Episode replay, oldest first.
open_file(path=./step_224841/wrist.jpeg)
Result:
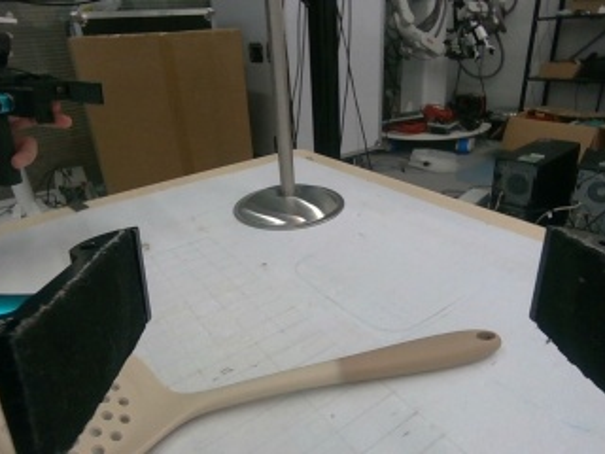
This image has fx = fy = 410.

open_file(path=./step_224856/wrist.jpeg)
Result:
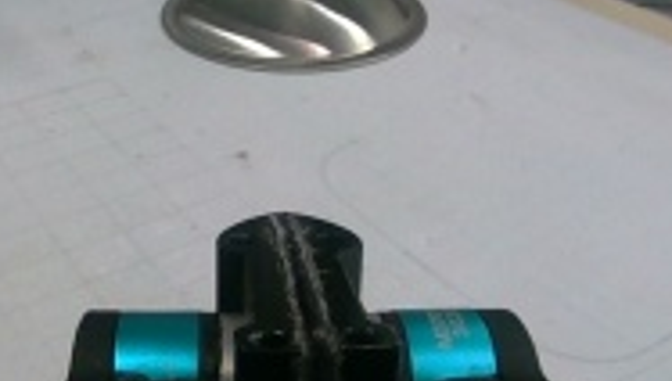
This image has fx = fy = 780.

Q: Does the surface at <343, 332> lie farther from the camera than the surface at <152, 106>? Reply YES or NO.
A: NO
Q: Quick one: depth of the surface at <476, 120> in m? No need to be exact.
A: 0.37 m
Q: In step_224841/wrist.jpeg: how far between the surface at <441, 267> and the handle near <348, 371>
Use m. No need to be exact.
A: 0.17 m
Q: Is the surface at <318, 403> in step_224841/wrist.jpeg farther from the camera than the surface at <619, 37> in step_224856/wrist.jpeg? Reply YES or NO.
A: NO
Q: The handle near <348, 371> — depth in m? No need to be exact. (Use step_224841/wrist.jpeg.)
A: 0.27 m
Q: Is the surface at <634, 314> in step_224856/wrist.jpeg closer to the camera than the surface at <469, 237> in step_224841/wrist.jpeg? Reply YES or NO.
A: YES
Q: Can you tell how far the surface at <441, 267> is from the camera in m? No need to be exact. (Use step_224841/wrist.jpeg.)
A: 0.40 m
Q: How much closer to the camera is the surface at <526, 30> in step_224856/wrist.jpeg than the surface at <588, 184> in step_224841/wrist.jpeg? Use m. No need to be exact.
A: 1.06 m
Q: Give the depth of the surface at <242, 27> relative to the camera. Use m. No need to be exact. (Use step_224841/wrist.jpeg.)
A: 2.18 m
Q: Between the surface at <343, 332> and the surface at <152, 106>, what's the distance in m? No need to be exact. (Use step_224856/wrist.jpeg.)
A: 0.30 m
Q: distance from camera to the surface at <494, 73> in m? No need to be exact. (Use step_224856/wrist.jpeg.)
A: 0.41 m
